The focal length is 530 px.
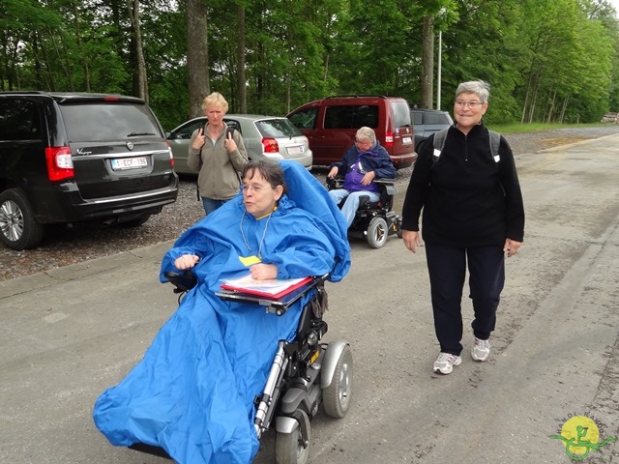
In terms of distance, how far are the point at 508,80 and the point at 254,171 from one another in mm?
35742

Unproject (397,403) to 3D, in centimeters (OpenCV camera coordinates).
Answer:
(54, 105, 323)

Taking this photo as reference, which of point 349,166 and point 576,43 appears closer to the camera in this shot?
point 349,166

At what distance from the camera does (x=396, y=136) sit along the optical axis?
491 inches

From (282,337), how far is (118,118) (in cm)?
496

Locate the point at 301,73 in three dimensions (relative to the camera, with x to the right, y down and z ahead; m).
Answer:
(-0.37, -7.09, 23.64)

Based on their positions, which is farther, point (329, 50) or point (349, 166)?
point (329, 50)

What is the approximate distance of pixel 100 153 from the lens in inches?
237

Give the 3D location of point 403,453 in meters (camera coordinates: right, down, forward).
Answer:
(0.49, 1.16, 2.74)

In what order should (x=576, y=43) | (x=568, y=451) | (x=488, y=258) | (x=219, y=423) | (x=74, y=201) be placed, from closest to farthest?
(x=219, y=423) → (x=568, y=451) → (x=488, y=258) → (x=74, y=201) → (x=576, y=43)

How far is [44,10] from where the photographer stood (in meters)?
11.9

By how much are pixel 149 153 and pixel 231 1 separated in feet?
29.0

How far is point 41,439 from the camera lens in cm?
287

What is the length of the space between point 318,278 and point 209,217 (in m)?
0.72

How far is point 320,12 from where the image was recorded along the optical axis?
80.0 feet

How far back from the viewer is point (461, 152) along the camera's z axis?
3.24 metres

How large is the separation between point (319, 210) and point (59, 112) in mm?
4293

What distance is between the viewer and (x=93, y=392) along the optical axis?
132 inches

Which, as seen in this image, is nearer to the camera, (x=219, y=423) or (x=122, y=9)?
(x=219, y=423)

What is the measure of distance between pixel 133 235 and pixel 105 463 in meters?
4.94

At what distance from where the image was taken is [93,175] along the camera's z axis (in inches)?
235

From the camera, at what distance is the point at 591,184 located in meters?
12.2

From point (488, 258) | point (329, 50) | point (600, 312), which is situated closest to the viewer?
point (488, 258)
